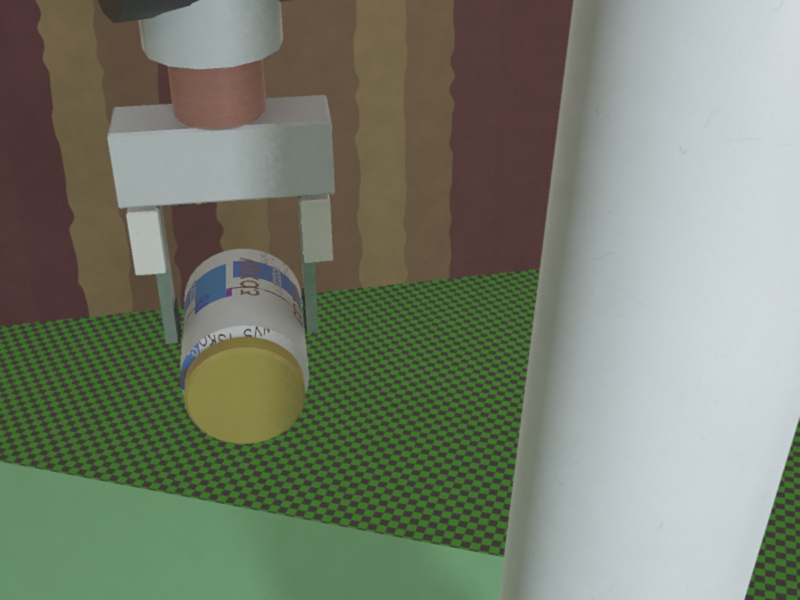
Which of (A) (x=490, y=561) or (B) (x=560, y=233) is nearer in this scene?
(B) (x=560, y=233)

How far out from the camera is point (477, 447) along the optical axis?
2.237m

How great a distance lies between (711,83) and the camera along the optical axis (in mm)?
231

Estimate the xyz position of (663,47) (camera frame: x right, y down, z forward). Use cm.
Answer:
(5.4, -5.2, 23.3)

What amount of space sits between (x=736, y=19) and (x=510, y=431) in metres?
2.091

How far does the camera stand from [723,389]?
10.71 inches

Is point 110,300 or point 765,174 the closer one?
point 765,174

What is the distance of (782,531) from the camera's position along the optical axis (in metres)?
2.018

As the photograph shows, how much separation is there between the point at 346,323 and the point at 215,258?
192.2 cm

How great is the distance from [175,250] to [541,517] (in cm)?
240.8

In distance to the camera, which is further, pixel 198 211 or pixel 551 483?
pixel 198 211

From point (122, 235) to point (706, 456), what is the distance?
8.008 ft

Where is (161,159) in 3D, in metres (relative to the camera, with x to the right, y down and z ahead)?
(-0.132, -0.078, 0.624)

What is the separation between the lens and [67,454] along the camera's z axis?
2222 millimetres

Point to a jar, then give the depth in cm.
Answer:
(243, 347), 65.3 cm

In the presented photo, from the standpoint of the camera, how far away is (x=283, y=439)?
2.263 m

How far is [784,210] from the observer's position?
0.246m

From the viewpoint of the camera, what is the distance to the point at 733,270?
25.3 centimetres
